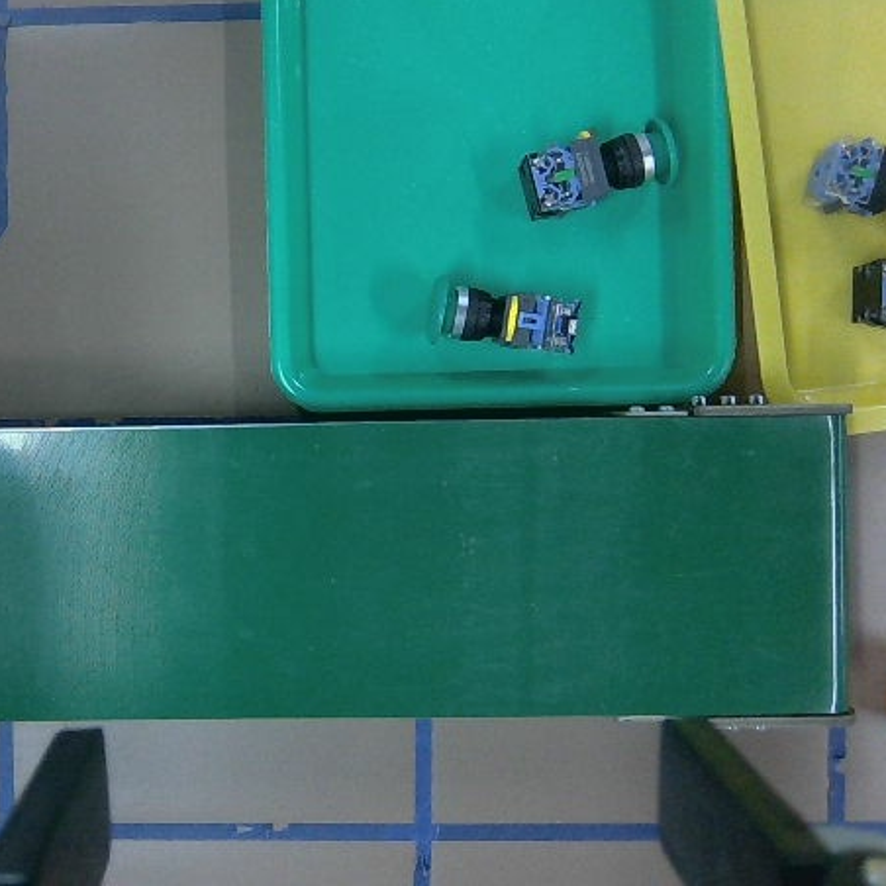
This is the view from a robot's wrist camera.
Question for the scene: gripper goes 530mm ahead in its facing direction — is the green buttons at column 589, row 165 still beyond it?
No.
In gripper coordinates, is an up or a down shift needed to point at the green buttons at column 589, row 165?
Up.
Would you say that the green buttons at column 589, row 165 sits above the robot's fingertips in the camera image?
Yes.
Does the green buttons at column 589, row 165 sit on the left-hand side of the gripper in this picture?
No.
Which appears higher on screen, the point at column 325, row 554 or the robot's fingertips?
The point at column 325, row 554.
